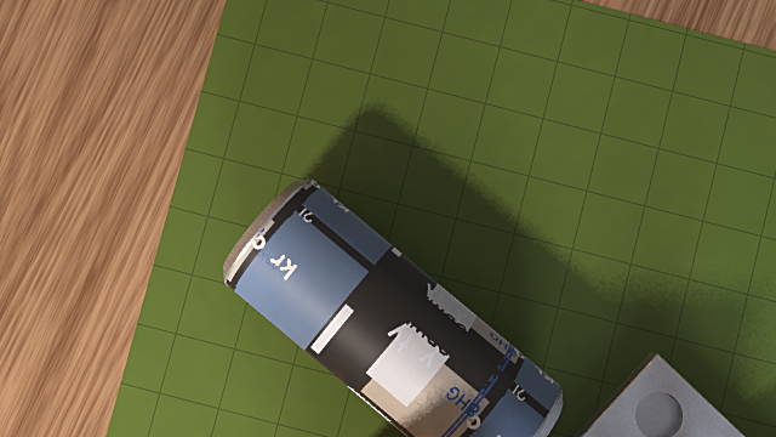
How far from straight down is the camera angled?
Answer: 4°
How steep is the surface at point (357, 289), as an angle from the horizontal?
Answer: 10°
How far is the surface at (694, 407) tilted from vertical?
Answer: 90°
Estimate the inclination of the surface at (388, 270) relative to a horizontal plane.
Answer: 43°
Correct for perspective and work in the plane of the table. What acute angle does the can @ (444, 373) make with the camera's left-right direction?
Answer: 40°
